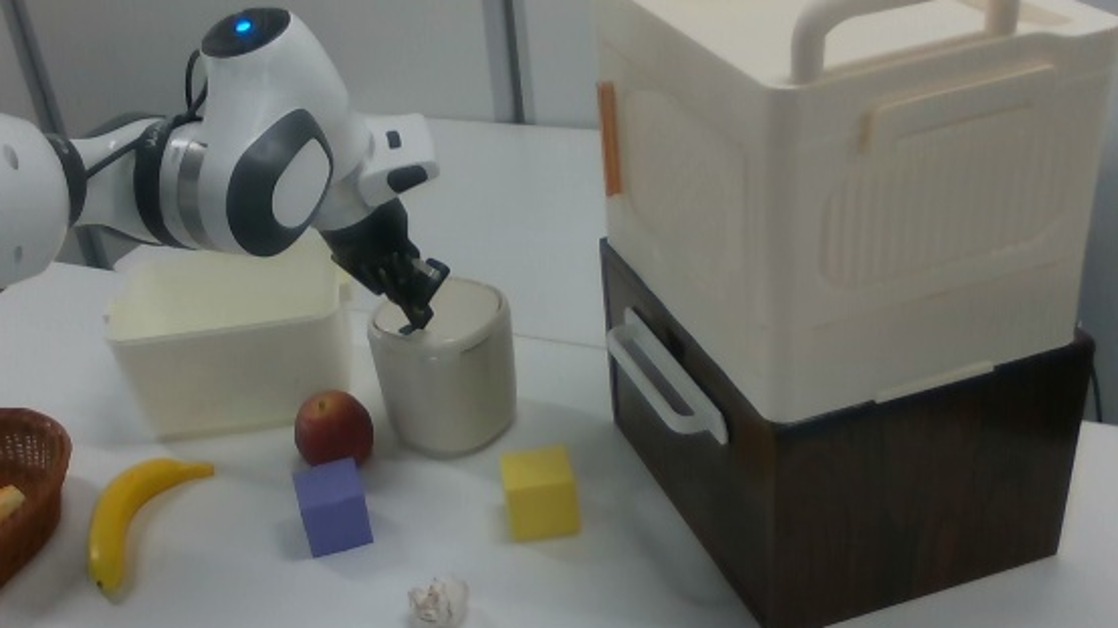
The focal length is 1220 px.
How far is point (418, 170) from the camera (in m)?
0.985
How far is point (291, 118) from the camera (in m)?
0.891
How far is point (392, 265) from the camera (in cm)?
107.4
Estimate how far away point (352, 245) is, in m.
1.029
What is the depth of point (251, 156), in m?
0.867
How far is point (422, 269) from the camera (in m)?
1.067
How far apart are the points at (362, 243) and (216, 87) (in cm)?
19.8
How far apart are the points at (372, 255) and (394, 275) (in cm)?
5.0
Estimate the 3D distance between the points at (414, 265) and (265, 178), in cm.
22.5
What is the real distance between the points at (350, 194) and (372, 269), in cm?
12.9
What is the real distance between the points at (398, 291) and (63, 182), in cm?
42.1
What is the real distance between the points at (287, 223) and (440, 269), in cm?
20.7
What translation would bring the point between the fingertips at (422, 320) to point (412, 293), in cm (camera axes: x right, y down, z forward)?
-0.7, -2.1, -4.8
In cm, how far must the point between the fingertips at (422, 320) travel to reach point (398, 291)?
7.5
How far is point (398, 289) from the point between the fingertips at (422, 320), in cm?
7.7
